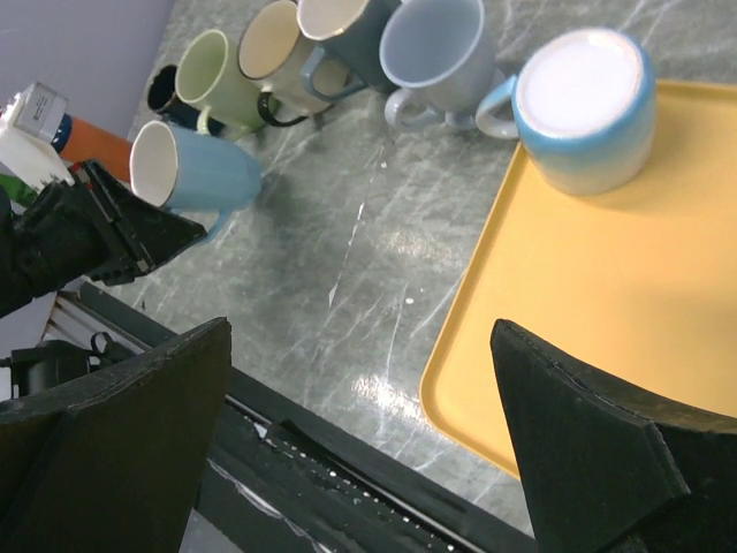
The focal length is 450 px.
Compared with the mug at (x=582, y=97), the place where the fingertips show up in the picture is lower.
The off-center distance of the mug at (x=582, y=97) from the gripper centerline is 12.8 centimeters to the right.
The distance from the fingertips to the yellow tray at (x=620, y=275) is 25.1 centimeters.
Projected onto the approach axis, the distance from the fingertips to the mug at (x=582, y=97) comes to 17.7 centimeters.
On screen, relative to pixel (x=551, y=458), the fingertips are higher.
